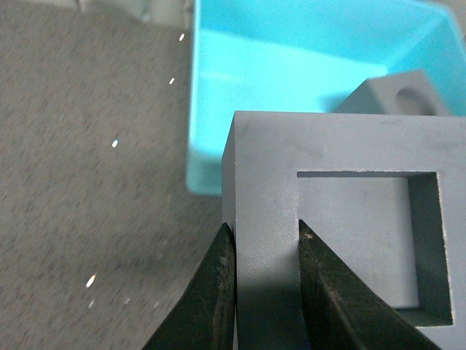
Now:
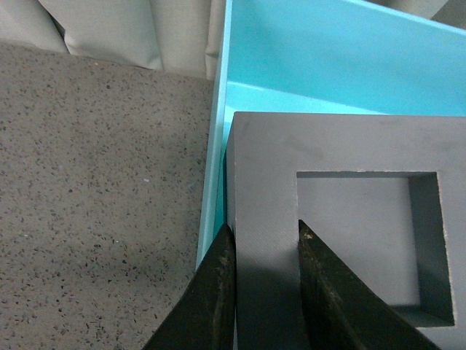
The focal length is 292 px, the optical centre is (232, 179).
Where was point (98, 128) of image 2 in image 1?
[110, 60]
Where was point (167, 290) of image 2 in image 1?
[170, 160]
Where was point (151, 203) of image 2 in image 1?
[154, 108]
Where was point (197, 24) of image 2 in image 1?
out of view
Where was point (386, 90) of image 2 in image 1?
[317, 30]
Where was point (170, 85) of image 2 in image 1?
[158, 32]
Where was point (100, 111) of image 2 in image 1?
[109, 49]
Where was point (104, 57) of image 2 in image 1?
[109, 11]
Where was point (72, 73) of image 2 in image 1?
[85, 23]
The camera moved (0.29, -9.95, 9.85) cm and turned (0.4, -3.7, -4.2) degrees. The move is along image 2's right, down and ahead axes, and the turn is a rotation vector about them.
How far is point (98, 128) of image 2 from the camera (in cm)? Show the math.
In image 1: (110, 60)
Lens distortion: small
Corrected for the turn = (110, 60) rotated by (-0.4, 3.7, 4.2) degrees = (141, 57)
Parallax in y = 57 - 128 = -71 px
Pixels from centre = 57 - 179 = -122 px
Depth = (focal length * move down - pixels from centre * move ahead) / parallax = (292 * (-9.95) - (-122) * 9.85) / (-71) = (-2905.4 - (-1201.7)) / (-71) = -1703.7 / (-71) = 24.0 cm
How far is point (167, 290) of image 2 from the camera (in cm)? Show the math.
In image 1: (170, 160)
Lens distortion: small
Corrected for the turn = (170, 160) rotated by (-0.4, 3.7, 4.2) degrees = (191, 158)
Parallax in y = 158 - 290 = -132 px
Pixels from centre = 158 - 179 = -21 px
Depth = (focal length * move down - pixels from centre * move ahead) / parallax = (292 * (-9.95) - (-21) * 9.85) / (-132) = (-2905.4 - (-206.85)) / (-132) = -2698.55 / (-132) = 20.4 cm
